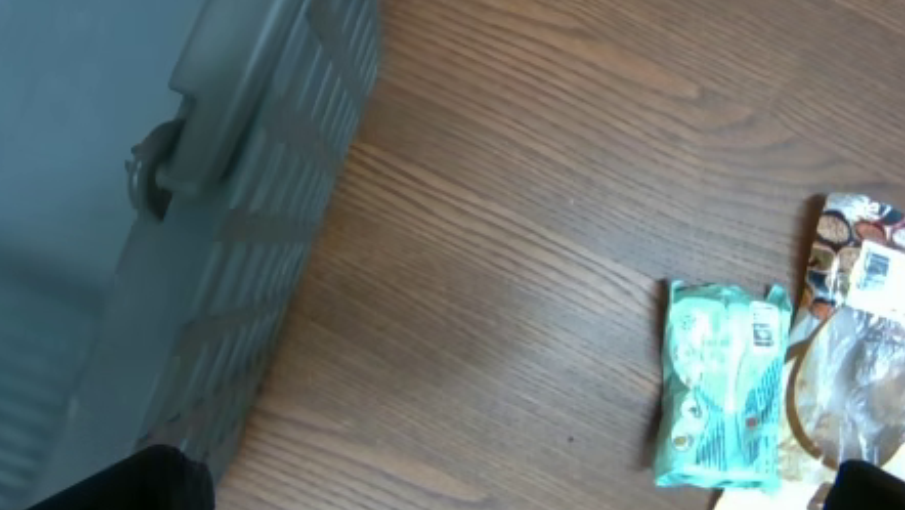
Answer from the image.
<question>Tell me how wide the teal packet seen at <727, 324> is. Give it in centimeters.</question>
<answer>7.0</answer>
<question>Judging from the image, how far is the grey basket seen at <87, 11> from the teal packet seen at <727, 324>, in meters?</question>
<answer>0.414</answer>
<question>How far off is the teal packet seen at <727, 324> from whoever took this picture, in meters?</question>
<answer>0.389</answer>
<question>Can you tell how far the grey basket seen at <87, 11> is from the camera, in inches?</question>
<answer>15.0</answer>
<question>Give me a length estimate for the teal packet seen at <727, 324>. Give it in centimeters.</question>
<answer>11.5</answer>
